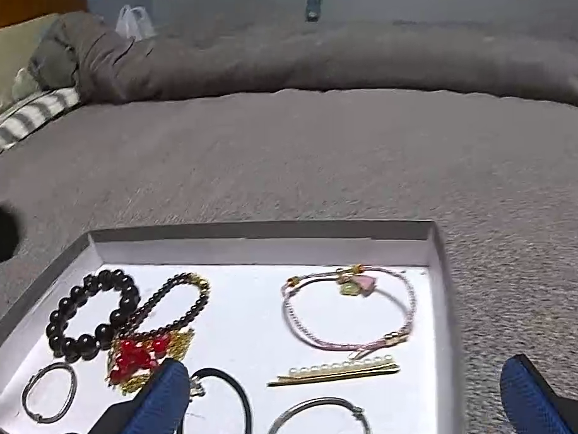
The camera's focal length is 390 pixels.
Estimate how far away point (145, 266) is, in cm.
29.3
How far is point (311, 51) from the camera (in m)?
0.712
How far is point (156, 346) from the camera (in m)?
0.213
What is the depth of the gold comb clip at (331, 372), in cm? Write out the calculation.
Physical span ≈ 6.5 cm
Opposite edges: (274, 380), (396, 363)
Span in pixels = √((396 − 274)² + (380 − 363)²) = 123 px
Distance = focal length × physical span / span in pixels = 390 × 6.5 / 123 = 20.6 cm
